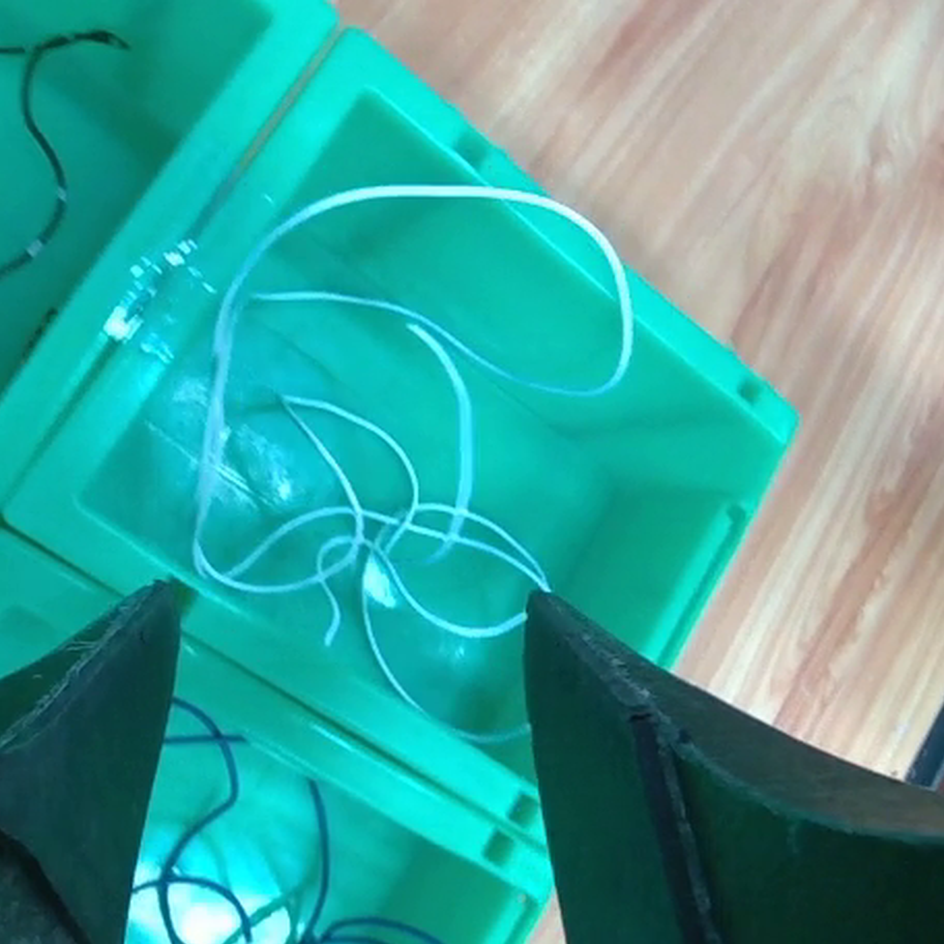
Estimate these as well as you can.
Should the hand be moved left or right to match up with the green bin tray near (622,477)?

My answer: right.

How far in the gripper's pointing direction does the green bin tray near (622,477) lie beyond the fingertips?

Estimated 103 mm.

